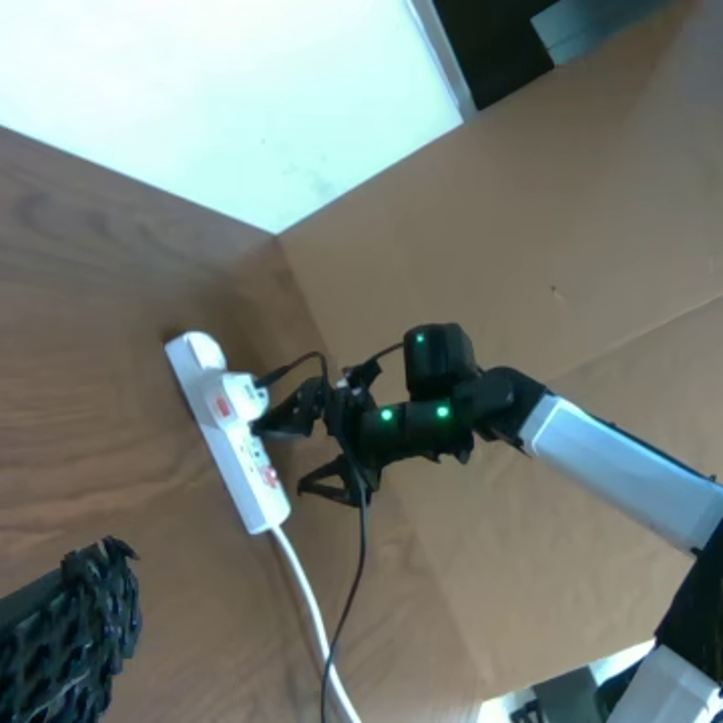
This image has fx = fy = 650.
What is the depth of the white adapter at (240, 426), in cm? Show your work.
Physical size: about 20.3 cm
Edge pixels: (196, 332), (283, 518)
Size in the image = sqrt((283 - 196)^2 + (518 - 332)^2) = 205 px
Distance from the camera = focal length * physical size / size in the image = 650 * 20.3 / 205 = 64.4 cm
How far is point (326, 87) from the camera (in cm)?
75.2
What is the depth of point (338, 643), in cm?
68.4
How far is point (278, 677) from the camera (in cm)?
56.9
